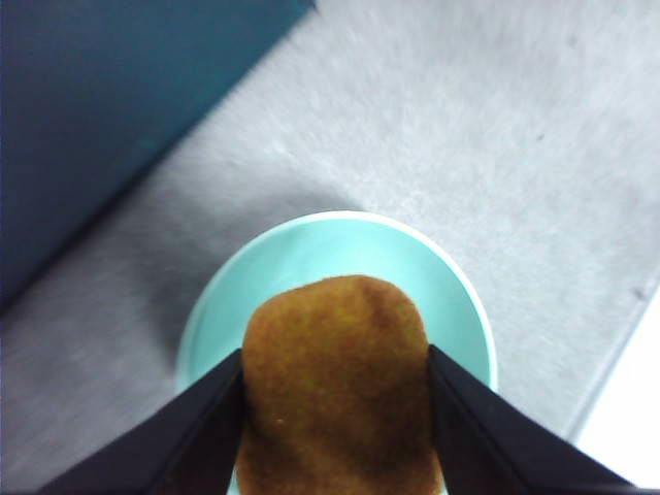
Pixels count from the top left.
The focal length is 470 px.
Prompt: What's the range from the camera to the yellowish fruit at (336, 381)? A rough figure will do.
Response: 11 centimeters.

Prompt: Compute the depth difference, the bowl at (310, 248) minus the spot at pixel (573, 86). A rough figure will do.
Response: -9 centimeters.

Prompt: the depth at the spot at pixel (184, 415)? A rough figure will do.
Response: 9 centimeters.

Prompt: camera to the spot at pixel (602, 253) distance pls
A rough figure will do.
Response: 27 centimeters.

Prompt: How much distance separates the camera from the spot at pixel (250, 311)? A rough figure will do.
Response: 21 centimeters.

